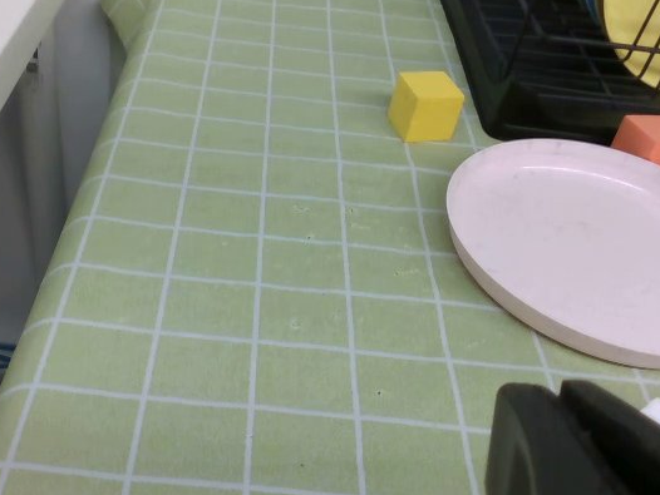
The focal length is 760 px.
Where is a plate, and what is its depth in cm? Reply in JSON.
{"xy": [556, 221], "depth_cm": 48.3}
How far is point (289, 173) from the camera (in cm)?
50.2
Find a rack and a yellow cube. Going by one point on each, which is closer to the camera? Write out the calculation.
Rack: pixel (547, 74), depth ≈ 59.5 cm
Yellow cube: pixel (425, 108), depth ≈ 52.9 cm
Compare the depths: 52.9 < 59.5
Closer to the camera: yellow cube
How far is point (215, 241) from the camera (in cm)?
44.1
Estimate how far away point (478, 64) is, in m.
0.615
